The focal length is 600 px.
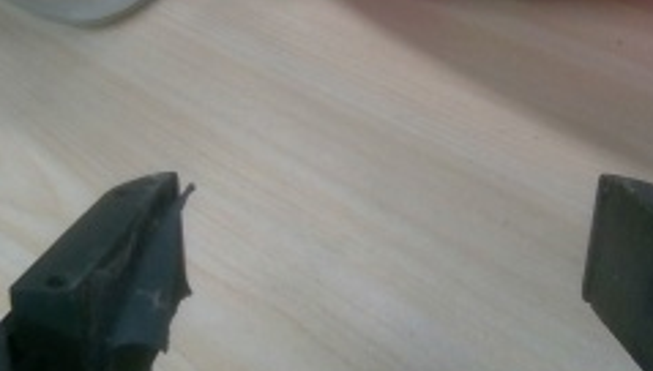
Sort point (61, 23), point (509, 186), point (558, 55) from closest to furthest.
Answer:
point (509, 186), point (558, 55), point (61, 23)

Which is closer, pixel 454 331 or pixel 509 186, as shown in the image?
pixel 454 331

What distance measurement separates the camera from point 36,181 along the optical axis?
182 mm

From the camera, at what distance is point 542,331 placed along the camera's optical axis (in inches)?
5.75

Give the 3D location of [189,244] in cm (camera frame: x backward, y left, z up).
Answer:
(-16.6, 3.8, -1.6)

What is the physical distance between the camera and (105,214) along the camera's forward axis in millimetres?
81

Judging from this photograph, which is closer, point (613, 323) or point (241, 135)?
point (613, 323)

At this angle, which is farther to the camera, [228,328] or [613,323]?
[228,328]

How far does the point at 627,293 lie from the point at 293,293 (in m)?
0.086

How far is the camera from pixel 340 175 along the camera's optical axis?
0.574 ft

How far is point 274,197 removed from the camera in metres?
0.172

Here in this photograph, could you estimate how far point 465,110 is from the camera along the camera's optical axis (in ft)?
0.606

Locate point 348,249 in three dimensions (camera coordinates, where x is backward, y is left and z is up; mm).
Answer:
(-162, -6, -17)

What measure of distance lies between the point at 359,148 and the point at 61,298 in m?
0.125

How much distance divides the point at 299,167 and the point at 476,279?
60 mm

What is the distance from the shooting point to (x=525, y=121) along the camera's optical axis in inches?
7.12

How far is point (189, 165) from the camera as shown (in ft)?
0.593

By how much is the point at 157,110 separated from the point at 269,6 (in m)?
0.059

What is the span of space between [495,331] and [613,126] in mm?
76

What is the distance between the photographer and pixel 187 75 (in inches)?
7.92

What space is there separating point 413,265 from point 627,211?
74 mm

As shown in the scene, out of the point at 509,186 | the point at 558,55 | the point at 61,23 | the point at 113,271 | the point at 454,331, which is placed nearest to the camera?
the point at 113,271

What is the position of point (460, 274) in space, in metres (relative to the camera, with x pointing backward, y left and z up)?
(-0.155, -0.035, -0.023)
